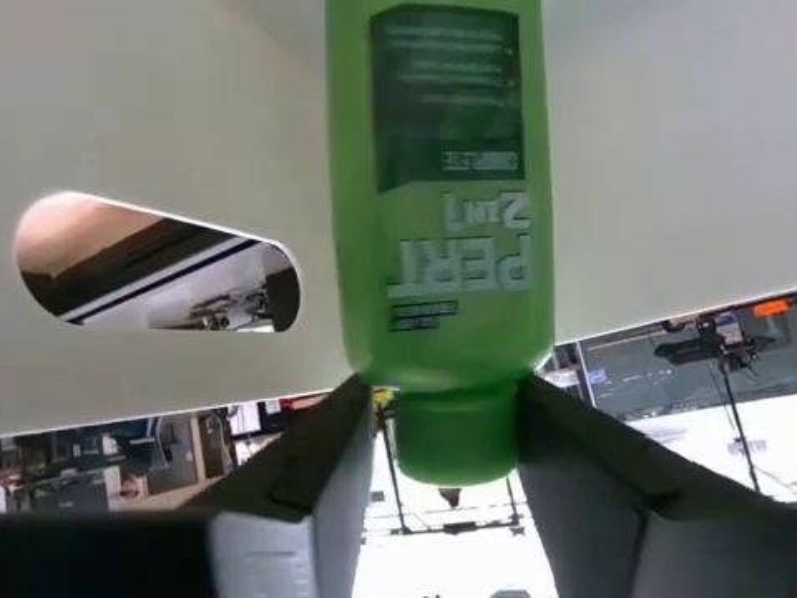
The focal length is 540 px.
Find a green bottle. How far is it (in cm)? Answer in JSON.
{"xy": [437, 68], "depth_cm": 9.4}
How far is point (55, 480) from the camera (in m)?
3.733
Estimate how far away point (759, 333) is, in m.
2.538
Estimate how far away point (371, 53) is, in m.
0.094
